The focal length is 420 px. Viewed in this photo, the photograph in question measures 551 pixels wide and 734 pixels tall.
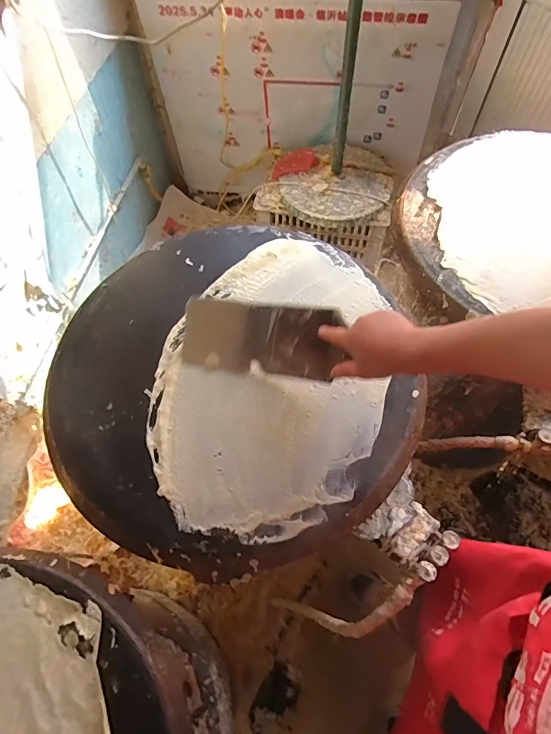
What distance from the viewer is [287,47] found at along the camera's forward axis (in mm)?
1379

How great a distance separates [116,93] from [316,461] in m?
1.508

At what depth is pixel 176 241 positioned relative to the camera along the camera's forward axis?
34.15 inches

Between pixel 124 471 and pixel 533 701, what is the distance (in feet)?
1.750

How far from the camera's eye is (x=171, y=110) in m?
1.677

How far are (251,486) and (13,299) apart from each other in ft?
3.052

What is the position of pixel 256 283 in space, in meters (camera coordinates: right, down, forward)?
(-0.036, -0.158, 0.793)

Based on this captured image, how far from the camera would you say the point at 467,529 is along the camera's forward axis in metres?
1.292

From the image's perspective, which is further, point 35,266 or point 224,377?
point 35,266

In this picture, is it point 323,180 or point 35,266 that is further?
point 323,180

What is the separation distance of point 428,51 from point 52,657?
1770mm

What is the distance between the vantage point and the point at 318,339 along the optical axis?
2.097 ft

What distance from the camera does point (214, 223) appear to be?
1.914 m

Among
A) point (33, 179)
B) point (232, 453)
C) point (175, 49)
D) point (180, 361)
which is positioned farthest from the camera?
point (175, 49)

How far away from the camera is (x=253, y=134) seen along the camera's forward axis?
1702 mm

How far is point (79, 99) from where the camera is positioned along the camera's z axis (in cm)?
125.1

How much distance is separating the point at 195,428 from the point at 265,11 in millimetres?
1352

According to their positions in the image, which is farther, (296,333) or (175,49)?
(175,49)

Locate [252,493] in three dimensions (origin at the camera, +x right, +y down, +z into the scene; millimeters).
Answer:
(-33, 184, 610)

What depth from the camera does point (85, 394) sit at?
0.700 m

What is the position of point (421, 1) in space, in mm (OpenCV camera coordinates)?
(420, -1052, 1215)

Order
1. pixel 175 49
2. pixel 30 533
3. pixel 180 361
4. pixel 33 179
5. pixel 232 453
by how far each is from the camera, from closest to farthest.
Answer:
pixel 232 453, pixel 180 361, pixel 33 179, pixel 30 533, pixel 175 49

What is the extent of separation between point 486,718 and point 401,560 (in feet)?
0.833
